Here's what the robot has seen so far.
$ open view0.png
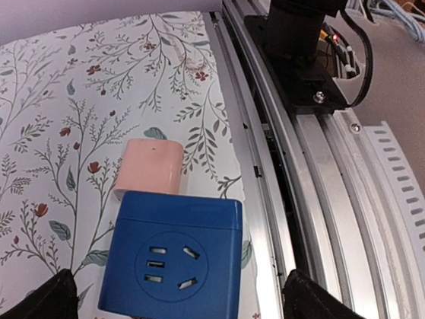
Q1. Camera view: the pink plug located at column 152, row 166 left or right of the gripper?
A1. To grasp the pink plug located at column 152, row 166, the jaws have to slide left.

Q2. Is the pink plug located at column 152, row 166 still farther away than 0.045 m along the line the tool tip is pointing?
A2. yes

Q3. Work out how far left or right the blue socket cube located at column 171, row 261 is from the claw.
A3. Relative to the jaws, the side-to-side position of the blue socket cube located at column 171, row 261 is 0.004 m left.

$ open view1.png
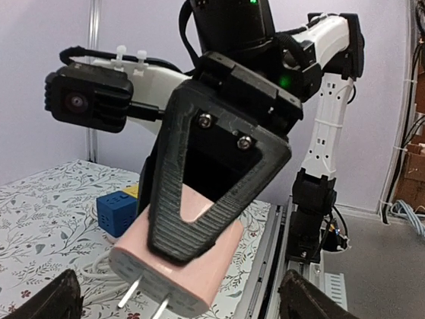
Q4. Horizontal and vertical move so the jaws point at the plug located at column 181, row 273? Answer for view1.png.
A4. The alignment correction needed for the plug located at column 181, row 273 in the end effector's frame is 0.001 m right and 0.016 m up.

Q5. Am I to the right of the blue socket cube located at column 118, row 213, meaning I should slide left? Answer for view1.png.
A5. yes

